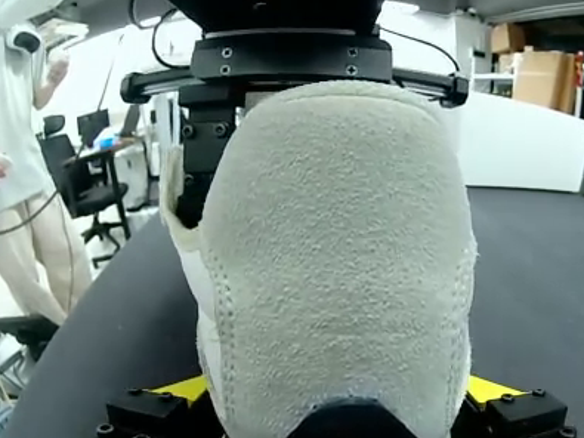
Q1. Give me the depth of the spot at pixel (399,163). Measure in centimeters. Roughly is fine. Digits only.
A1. 6

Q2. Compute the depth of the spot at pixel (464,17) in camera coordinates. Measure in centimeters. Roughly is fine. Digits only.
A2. 367

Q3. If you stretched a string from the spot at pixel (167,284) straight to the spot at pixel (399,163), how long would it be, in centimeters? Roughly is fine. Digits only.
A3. 20

